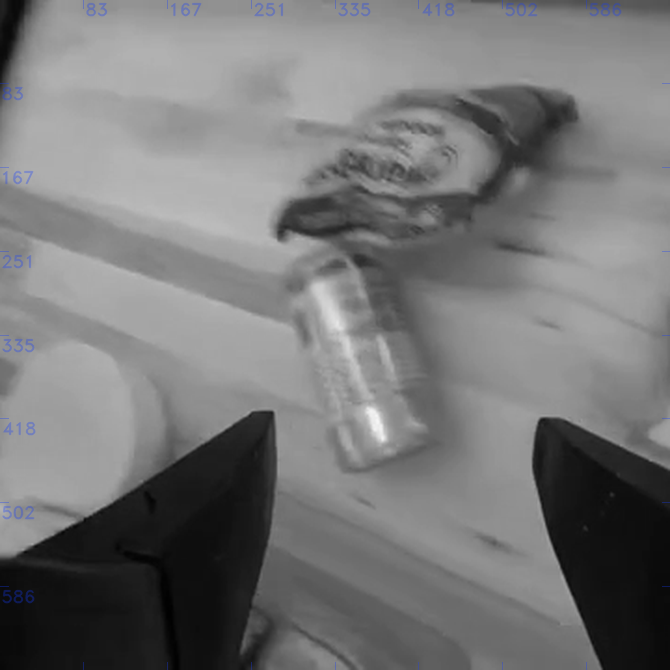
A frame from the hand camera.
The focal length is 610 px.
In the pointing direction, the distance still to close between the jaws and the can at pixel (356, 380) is 17.3 cm.
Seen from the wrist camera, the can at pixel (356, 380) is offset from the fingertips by 0.9 cm to the left.
